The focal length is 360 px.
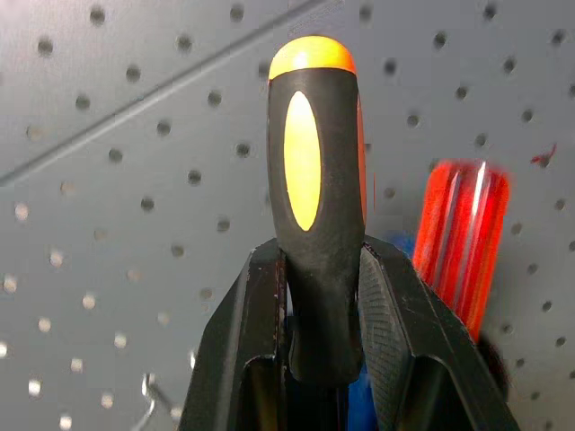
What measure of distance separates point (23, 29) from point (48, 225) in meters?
0.089

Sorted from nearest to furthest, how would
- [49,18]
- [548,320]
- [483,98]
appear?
[49,18], [483,98], [548,320]

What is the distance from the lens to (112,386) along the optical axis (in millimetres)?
196

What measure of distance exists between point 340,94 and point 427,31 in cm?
11.4

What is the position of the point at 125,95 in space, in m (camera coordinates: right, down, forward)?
(-0.074, -0.056, 0.163)

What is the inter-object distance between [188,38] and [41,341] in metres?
0.173

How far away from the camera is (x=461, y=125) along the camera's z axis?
0.582 ft

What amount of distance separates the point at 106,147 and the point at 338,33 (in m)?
0.121

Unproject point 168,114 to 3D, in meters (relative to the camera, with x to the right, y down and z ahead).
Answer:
(-0.055, -0.048, 0.166)

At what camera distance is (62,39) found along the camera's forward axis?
0.155m

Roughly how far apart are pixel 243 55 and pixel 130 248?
4.30 inches

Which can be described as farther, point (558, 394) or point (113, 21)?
point (558, 394)

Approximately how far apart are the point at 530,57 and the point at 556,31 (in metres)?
0.017

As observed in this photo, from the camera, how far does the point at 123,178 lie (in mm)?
171

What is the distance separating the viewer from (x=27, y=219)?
0.171 m

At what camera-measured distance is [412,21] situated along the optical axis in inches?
6.47

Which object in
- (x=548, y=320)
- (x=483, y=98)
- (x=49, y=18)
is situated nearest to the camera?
(x=49, y=18)

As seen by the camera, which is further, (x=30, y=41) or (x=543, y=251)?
(x=543, y=251)

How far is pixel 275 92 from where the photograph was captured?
3.50 inches

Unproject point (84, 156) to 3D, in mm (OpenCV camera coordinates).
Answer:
(-96, -29, 167)

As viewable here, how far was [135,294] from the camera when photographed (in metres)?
0.183

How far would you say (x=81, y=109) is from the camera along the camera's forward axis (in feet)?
0.533
